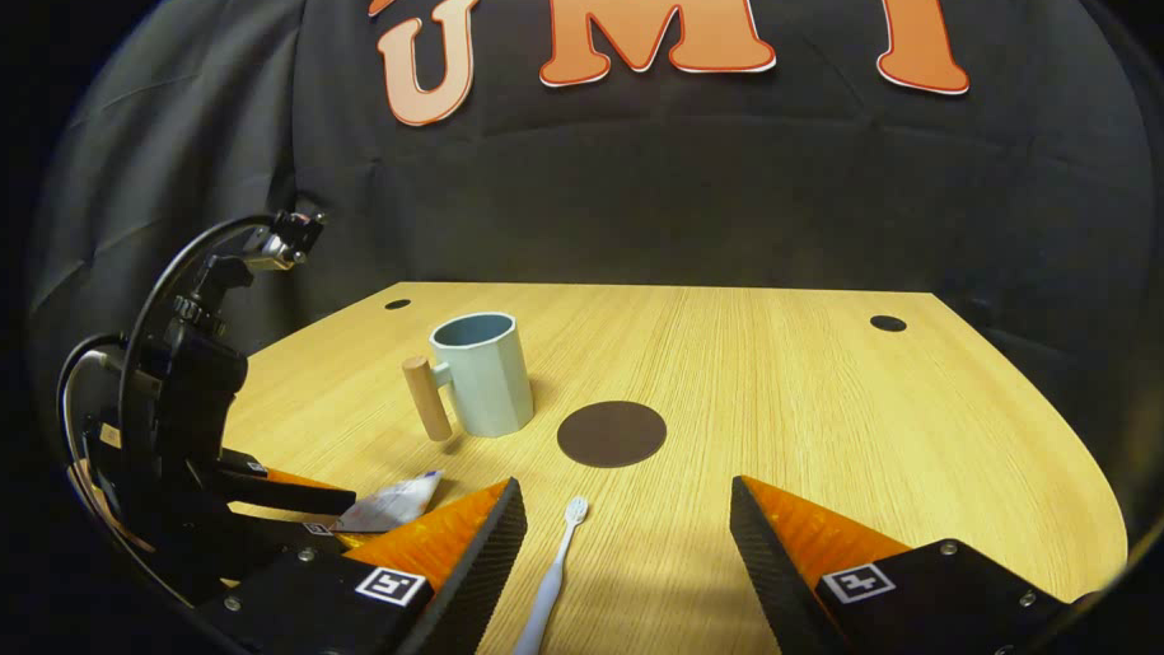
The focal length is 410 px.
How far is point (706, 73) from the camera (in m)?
0.48
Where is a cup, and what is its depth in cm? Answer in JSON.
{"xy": [481, 370], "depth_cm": 29.1}
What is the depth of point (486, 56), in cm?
56.6
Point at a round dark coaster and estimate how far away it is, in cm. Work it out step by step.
Position in the image: (611, 434)
Edges: (557, 434), (665, 434)
Apparent size = 665 - 557 = 108 px
Real size: about 8.7 cm
Distance = focal length * real size / apparent size = 410 * 8.7 / 108 = 33.0 cm
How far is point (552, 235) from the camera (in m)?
0.70
